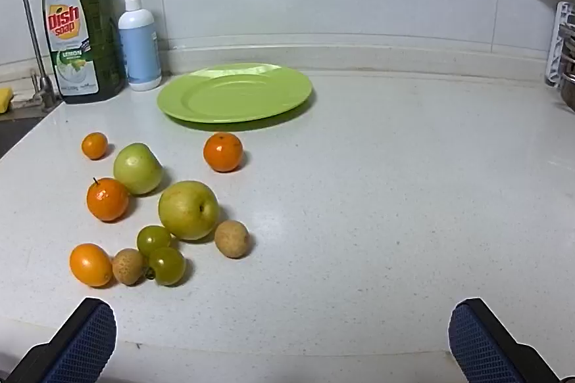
> The green plate at (238, 90) stays put; to reach it, must the green apple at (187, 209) move farther from the camera or closer to it?
farther
> Without touching the camera, which way should the green apple be moved sideways so that it's centred horizontally in the frame?
right
> For grasp planning: is the width of the green apple less than 20mm? Yes or no?
no
> quick one: in the image, would the green plate at (238, 90) go down or up to get to the green apple?
down
